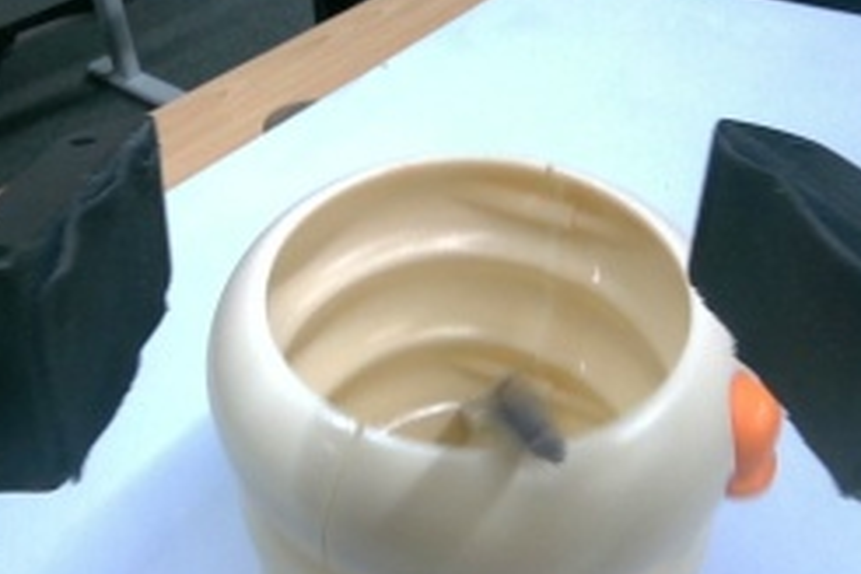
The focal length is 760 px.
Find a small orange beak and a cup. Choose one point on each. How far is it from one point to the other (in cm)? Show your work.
Small orange beak: pixel (750, 411), depth ≈ 12.5 cm
Cup: pixel (460, 278), depth ≈ 19.0 cm
Gap in the image plane ≈ 4.4 cm
Depth gap = 19.0 − 12.5 = 6.5 cm
Straight-line distance = √(gap in the image plane² + depth gap²) = √(4.4² + 6.5²) = 7.8 cm
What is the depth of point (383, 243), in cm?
18.3
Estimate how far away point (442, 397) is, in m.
0.211
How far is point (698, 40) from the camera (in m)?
0.437
